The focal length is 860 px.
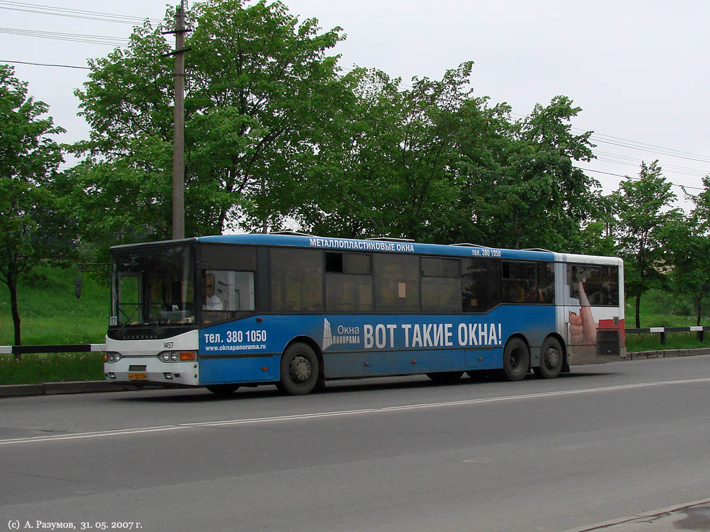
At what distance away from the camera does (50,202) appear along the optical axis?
2436 centimetres

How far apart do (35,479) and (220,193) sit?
16.0 metres

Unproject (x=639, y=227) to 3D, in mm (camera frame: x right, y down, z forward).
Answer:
(11781, -1593, 35750)

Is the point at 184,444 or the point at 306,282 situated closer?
the point at 184,444

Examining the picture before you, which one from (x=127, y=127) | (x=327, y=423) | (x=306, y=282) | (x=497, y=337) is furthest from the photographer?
(x=127, y=127)

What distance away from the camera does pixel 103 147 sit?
26469 mm

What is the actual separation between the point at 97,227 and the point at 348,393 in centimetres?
962

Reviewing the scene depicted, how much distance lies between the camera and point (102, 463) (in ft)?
27.3

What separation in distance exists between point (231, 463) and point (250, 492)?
1365 mm

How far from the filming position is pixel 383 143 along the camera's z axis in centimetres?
2767

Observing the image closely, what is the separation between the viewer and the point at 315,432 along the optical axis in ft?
35.2

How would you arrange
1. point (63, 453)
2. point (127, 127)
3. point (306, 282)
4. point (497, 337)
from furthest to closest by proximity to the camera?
point (127, 127)
point (497, 337)
point (306, 282)
point (63, 453)

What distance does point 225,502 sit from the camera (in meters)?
6.74

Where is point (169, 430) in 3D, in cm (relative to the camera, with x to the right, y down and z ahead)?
(-231, 205, 1073)

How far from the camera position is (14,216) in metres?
23.5

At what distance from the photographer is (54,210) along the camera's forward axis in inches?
1006

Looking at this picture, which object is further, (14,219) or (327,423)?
(14,219)

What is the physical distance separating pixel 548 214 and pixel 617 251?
8151mm

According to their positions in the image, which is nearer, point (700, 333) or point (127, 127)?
point (127, 127)

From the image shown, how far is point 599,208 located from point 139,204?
17.3 metres

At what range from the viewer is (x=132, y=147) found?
80.3 ft

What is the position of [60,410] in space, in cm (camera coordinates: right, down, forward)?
(-455, 224, 1336)

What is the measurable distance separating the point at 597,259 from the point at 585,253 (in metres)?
10.8
